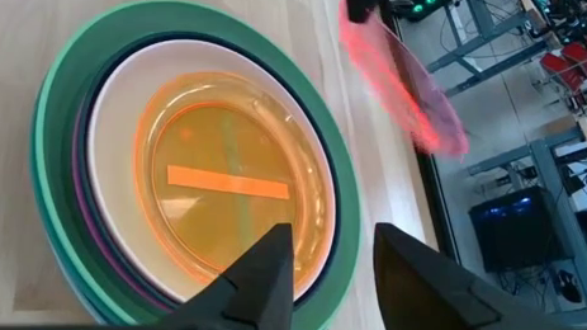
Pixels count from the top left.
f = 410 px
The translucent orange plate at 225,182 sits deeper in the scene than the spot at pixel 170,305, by 7 cm.
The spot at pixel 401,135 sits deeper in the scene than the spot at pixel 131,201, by 37 cm.
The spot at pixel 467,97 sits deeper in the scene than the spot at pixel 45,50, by 332 cm.
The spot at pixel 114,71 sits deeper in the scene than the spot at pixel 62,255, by 4 cm.
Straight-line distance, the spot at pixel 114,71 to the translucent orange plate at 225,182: 9 cm.
